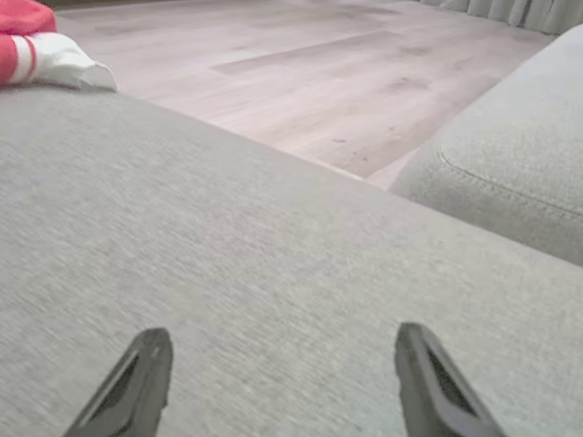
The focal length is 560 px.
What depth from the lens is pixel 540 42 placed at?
3003 mm

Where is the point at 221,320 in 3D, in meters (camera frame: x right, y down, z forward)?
(-0.021, 0.031, 0.165)

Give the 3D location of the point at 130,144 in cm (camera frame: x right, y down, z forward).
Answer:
(-7.9, -3.6, 28.0)

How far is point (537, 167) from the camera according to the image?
1.451 feet

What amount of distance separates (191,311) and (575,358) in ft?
0.41

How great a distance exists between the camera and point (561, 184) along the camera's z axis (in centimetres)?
42.8

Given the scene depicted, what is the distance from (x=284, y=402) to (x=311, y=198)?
13.3 cm

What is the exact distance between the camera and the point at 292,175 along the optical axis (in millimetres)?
280

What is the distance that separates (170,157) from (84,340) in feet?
0.46

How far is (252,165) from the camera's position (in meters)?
0.28

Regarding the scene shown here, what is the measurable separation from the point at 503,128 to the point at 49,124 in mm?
368

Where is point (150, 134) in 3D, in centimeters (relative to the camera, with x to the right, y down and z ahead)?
(-7.4, -4.3, 29.8)

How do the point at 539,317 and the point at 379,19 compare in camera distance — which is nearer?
the point at 539,317

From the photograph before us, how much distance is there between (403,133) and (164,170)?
1328mm

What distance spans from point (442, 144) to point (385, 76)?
5.114ft

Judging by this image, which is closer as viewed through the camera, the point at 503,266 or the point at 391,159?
the point at 503,266

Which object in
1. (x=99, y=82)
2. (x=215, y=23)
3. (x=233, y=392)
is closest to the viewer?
(x=233, y=392)

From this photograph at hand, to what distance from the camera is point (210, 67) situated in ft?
5.91

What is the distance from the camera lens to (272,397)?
13.9cm

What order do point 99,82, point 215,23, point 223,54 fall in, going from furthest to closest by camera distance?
point 215,23 > point 223,54 > point 99,82

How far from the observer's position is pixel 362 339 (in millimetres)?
167

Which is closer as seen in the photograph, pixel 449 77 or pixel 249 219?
pixel 249 219

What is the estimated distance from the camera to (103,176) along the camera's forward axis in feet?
0.80
